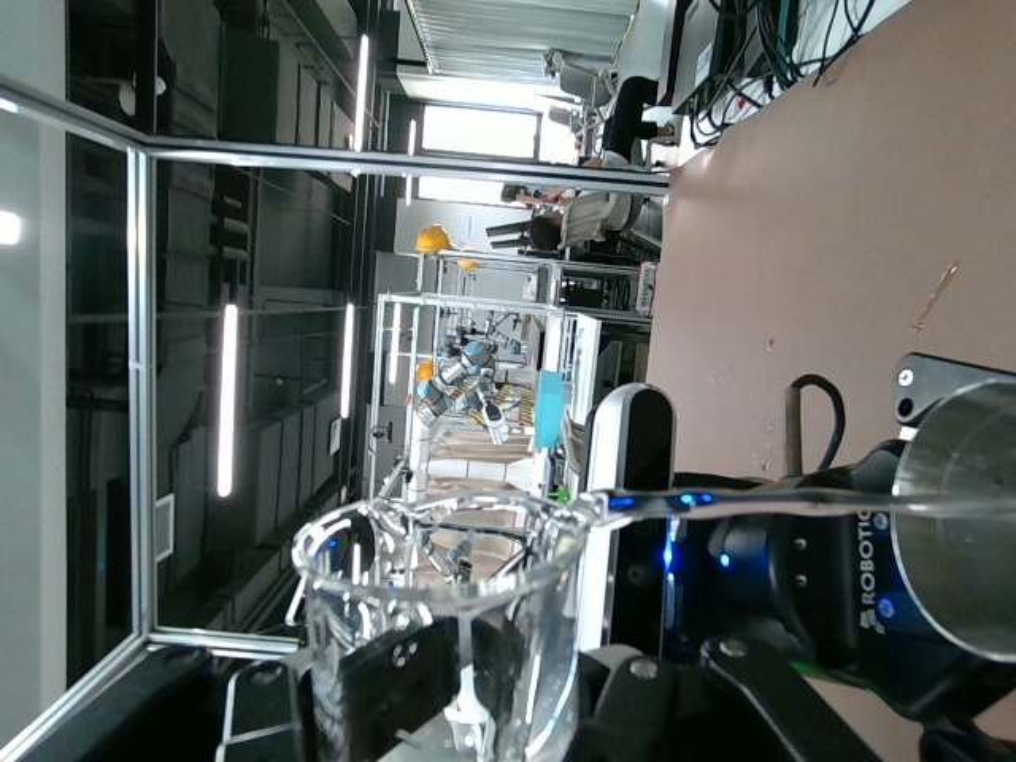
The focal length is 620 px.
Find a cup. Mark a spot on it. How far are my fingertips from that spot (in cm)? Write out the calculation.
Where the fingertips would meet: pixel (471, 607), depth ≈ 16.4 cm
Cup: pixel (442, 611), depth ≈ 9.6 cm
Ahead = object depth − fingertip depth = 9.6 − 16.4 = -6.8 cm
Right of the fingertips ≈ 0.0 cm
Down from the fingertips ≈ -2.4 cm
Distance = √(ahead² + right² + down²) = √((-6.8)² + 0.0² + (-2.4)²) = 7.2 cm
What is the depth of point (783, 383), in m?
0.711
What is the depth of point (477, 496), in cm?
13.4
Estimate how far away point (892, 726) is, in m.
0.476
